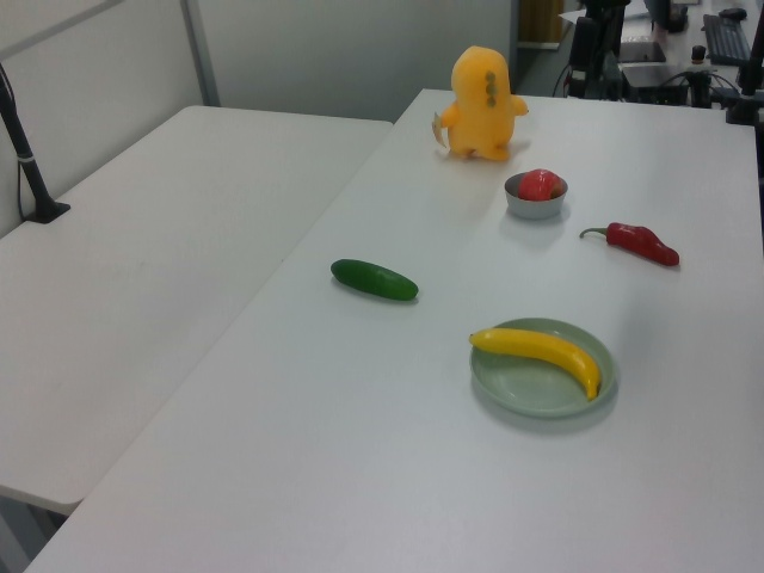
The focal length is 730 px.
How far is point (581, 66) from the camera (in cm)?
93.8
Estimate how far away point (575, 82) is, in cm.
96.8
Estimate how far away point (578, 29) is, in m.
0.922
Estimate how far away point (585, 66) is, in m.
0.935
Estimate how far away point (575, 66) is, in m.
0.941
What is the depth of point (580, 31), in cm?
92.4
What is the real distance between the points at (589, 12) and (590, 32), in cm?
3.8
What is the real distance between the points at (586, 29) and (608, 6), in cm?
4.5
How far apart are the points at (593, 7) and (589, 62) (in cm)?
6.9
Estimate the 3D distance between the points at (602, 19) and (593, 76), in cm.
11.2
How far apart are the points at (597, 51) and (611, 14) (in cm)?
10.2
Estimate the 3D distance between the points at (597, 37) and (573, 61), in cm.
5.3
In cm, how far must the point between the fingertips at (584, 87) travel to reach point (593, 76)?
4.4
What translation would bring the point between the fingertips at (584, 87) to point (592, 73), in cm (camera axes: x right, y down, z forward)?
2.0, -2.8, 2.8
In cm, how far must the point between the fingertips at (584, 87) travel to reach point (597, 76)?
4.4
